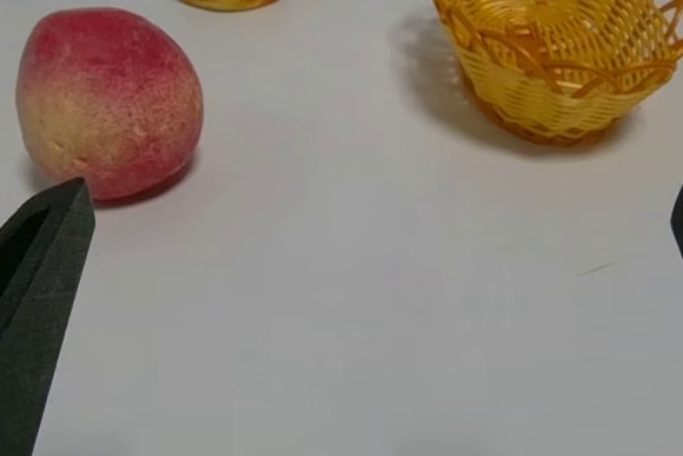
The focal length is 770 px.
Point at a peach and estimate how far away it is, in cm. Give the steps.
Pixel: (106, 84)
Opposite edges: (109, 8), (109, 199)
Apparent size = 199 - 8 = 191 px
Real size ≈ 7.6 cm
Distance from the camera = focal length · real size / apparent size = 770 · 7.6 / 191 = 30.6 cm
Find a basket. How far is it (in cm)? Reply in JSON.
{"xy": [562, 10], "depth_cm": 41.1}
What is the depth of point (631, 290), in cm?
28.1
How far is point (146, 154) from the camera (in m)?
0.30
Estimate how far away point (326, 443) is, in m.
0.23
